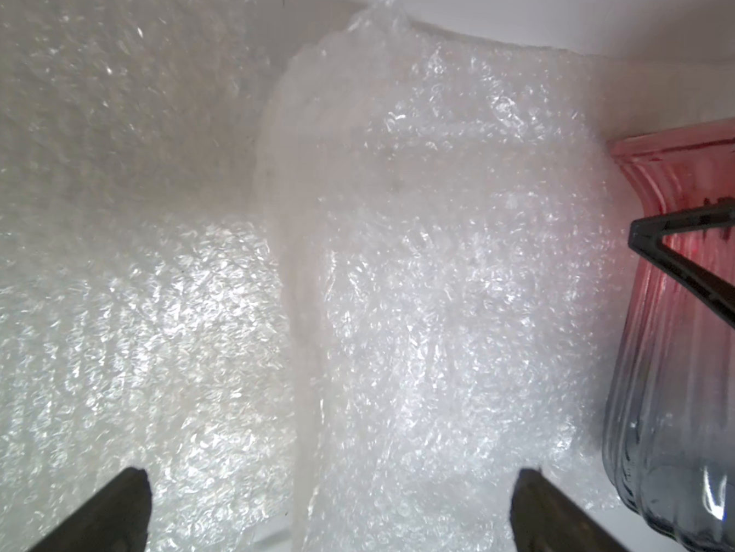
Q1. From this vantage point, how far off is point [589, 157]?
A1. 9.6 inches

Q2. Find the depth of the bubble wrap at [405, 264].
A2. 8.2 inches

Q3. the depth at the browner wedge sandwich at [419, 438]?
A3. No browner wedge sandwich in view

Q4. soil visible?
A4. No

